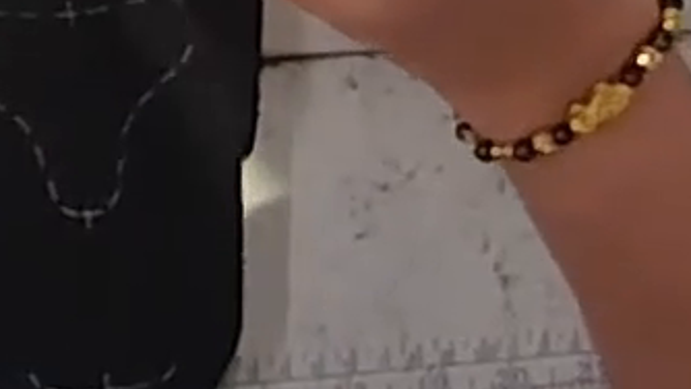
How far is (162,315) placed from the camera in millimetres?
379

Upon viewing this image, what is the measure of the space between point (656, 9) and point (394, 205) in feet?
0.46

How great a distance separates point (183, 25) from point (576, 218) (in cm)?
12.9

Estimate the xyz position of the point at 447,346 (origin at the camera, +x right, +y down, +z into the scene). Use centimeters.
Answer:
(3.1, 4.6, 41.5)

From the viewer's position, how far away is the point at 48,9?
0.37 meters

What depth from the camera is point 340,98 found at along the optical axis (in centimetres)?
41.6

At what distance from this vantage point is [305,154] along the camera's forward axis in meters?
0.41

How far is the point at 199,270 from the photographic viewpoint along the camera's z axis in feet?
1.27

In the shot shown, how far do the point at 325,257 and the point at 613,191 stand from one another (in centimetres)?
11.8

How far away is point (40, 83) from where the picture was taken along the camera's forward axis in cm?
37.1

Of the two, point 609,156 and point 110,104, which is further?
point 110,104

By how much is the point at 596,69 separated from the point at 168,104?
0.450 ft

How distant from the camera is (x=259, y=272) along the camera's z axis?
40.4 centimetres

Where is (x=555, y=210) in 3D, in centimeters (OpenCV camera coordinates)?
(4.8, 0.4, 32.0)

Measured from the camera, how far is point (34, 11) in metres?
0.37

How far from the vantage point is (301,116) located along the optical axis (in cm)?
41.2

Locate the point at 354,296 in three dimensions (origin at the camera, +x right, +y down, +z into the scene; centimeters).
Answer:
(0.3, 3.1, 41.1)

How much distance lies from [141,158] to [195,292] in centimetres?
4.2

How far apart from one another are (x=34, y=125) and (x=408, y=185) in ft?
0.39
